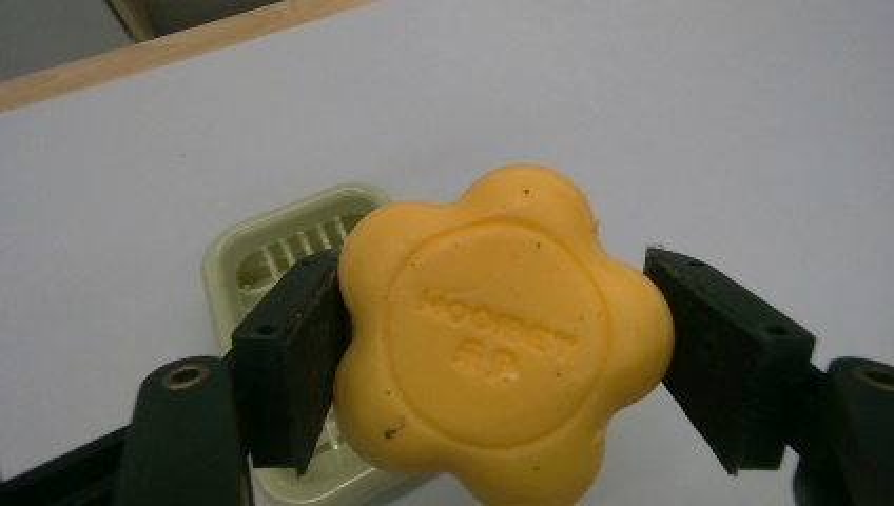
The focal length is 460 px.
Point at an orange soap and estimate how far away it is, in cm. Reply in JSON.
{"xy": [513, 329], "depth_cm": 7.1}
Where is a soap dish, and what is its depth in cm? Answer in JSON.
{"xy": [302, 228], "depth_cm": 20.7}
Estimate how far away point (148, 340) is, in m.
0.20
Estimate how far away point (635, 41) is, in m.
0.31
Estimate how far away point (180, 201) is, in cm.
24.5
